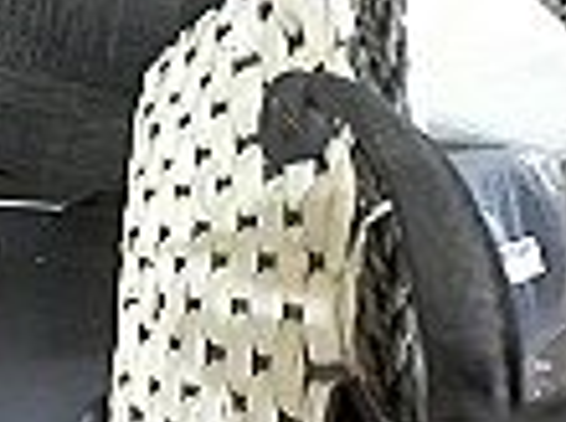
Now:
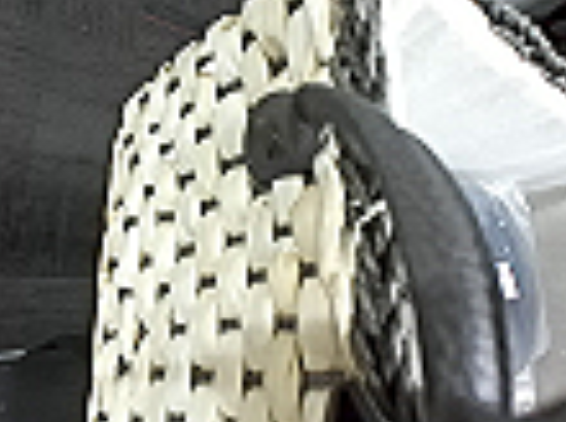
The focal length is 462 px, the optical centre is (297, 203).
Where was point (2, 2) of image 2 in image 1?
out of view
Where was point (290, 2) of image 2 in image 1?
moved
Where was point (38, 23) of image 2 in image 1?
out of view
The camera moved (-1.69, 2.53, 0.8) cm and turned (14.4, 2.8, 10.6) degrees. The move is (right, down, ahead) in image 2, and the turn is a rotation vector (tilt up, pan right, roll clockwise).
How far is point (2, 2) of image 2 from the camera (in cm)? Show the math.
Same point in image 1: out of view, so can't triangulate
Depth by eye ≈ 64.5 cm
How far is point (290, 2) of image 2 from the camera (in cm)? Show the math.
Same point in image 1: it moved, so can't triangulate
Depth by eye ≈ 16.7 cm
